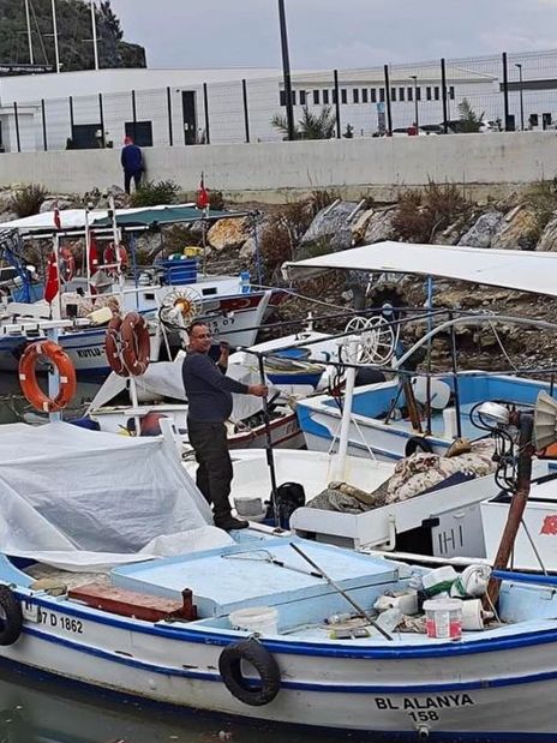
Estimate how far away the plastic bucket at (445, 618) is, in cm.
1029.7
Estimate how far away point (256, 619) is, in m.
10.695
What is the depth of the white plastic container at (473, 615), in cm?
1053.9
